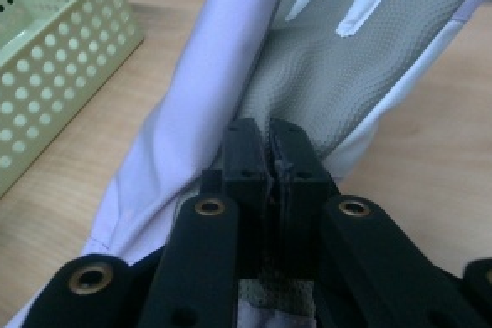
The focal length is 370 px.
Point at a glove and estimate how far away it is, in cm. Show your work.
Position in the image: (318, 66)
Endpoints: (200, 16), (365, 146)
Size in the image = √((365 − 200)² + (146 − 16)²) = 210 px
Actual size ≈ 6.8 cm
Distance from the camera = focal length × actual size / size in the image = 370 × 6.8 / 210 = 12.0 cm
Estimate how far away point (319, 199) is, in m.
0.075
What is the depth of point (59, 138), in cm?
31.7
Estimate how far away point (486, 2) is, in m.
0.291
